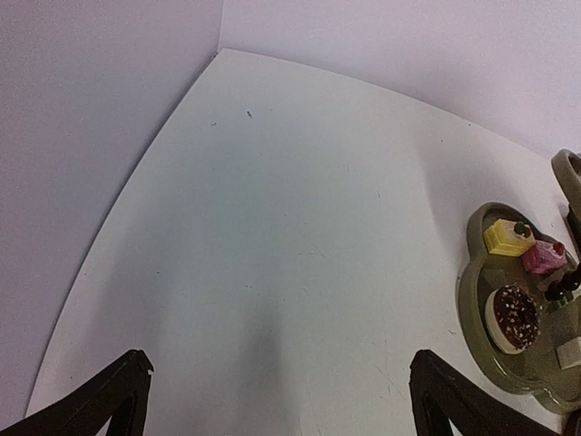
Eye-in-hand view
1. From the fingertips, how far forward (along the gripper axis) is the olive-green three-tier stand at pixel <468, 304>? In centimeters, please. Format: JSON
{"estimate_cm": 12.3}
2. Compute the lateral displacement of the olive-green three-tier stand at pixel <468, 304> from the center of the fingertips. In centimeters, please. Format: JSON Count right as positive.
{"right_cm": 17.3}
